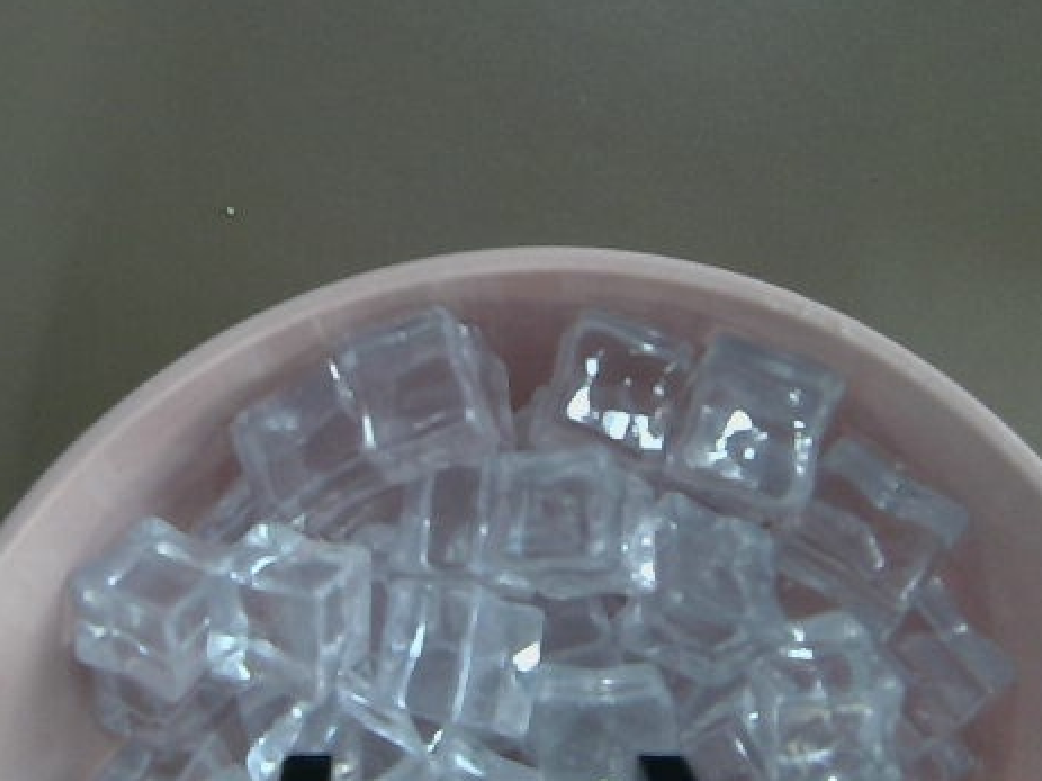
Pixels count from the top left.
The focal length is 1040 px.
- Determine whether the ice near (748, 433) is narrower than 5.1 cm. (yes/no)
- Yes.
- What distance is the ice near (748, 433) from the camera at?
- Approximately 17.3 cm.
